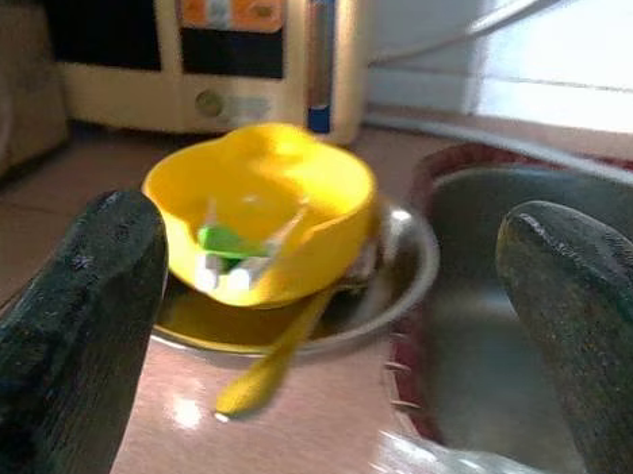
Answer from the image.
Q1. If I'm looking through this camera, how far away is the point at <353, 115>? Say it as you would aloud.
A1. Thirty-eight centimetres

Q2. I need the depth offset of the point at <192, 29> relative to the point at <540, 243>, please. Say it as you would aloud.
A2. Twenty-six centimetres

Q3. Depth to the point at <4, 54>, please. Say it as you would aloud.
A3. Thirty-two centimetres

Q4. The point at <361, 189> and the point at <495, 58>: which one is nearer to the camera?
A4. The point at <361, 189>

Q5. Estimate the distance between the camera and the point at <430, 182>. Say it as you would aloud.
A5. Forty-two centimetres

